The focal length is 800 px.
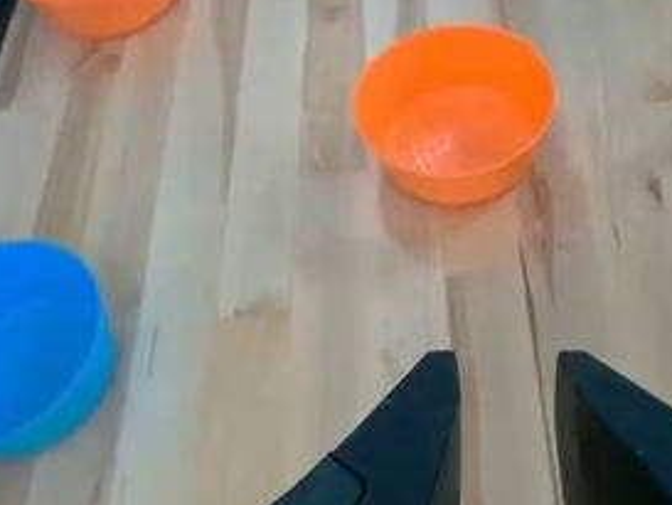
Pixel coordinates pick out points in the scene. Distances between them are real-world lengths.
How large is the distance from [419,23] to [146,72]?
0.196 m

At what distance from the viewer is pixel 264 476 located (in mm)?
409

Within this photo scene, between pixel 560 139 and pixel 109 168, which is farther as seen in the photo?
pixel 109 168

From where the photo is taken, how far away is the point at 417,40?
48.9 cm

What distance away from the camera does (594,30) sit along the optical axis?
0.528 metres

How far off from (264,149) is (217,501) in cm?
22.5

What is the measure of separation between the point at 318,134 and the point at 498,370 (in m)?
0.203

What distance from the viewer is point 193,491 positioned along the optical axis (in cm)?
41.2

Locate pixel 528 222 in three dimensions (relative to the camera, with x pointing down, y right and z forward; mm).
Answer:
(-17, 112, 457)

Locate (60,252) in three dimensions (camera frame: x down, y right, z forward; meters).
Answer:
(0.000, -0.145, 0.453)

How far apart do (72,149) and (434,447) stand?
52.5 centimetres

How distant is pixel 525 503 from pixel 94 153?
0.357 m

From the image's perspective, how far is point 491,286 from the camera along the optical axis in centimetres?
43.9

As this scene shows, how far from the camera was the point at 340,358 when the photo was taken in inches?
17.13

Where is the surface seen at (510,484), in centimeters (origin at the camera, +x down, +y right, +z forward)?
(11.2, 8.5, 37.9)

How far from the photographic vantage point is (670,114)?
1.569ft

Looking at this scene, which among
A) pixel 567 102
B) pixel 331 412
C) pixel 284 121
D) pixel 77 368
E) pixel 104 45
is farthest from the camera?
pixel 104 45

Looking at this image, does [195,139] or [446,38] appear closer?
[446,38]

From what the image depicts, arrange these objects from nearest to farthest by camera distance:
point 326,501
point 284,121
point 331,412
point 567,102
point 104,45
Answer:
point 326,501 → point 331,412 → point 567,102 → point 284,121 → point 104,45

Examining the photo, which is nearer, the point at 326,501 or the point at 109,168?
the point at 326,501

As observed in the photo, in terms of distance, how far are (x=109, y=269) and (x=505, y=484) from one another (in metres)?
0.266

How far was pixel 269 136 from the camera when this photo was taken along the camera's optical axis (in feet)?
1.747

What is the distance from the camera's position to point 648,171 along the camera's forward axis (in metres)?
0.459
